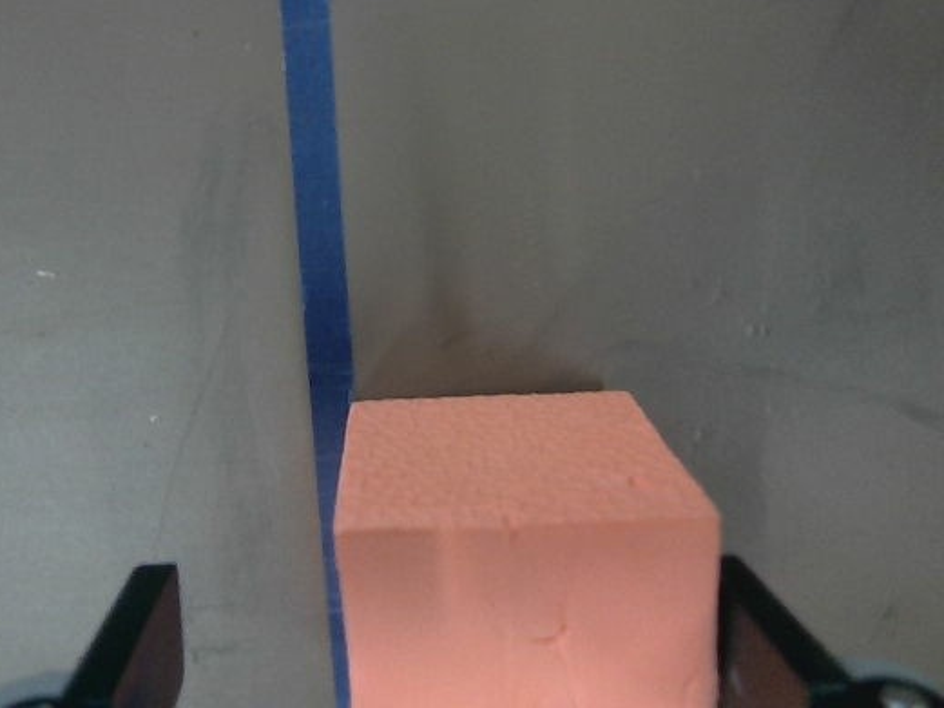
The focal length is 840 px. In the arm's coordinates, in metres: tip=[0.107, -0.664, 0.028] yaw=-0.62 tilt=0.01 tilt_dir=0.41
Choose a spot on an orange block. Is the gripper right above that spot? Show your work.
Orange block: at (519, 547)
Going straight down, the gripper lands at: (430, 579)
Offset right in the picture ≈ 0.012 m
Offset up in the picture ≈ 0.020 m
Picture right, in the arm's axes = (cos(yaw), sin(yaw)) = (cos(-0.62), sin(-0.62)) = (0.814, -0.581)
Picture up, in the arm's axes = (-sin(yaw), cos(yaw)) = (0.581, 0.814)
Move = offset right × picture right + offset up × picture up = 0.012 × (0.814, -0.581) + 0.020 × (0.581, 0.814) = (0.021, 0.009) m
Target = tip + move = (0.107, -0.664) + (0.021, 0.009) = (0.128, -0.655) m
Length of the move = √(0.021² + 0.009²) = 0.023 m
Lined up (within 0.02 m)? 0.023 ≥ 0.02, so no
